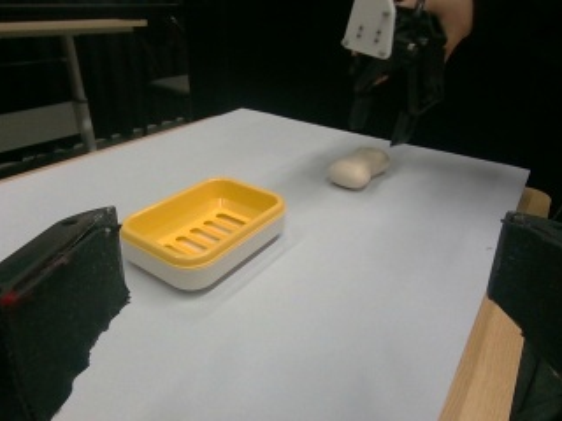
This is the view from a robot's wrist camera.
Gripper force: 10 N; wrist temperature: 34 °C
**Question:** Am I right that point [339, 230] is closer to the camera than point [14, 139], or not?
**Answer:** Yes

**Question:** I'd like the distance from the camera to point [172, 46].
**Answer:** Estimated at 2.285 m.

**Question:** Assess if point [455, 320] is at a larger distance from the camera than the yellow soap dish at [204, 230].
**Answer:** No

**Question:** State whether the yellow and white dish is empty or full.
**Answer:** Empty

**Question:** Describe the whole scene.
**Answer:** A yellow and white slotted dish sits on a white tabletop with a wooden edge. Farther back, a pale, rounded object that looks like soap lies beneath a dark gripper. The background is mostly dark, with part of another table at the upper left.

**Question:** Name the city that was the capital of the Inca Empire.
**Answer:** Cusco

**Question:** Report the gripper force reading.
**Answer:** 10 N

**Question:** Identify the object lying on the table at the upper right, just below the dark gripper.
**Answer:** It is a pale, rounded, peanut-shaped object that looks like a bar of soap.

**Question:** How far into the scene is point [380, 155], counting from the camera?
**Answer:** Roughly 0.474 m.

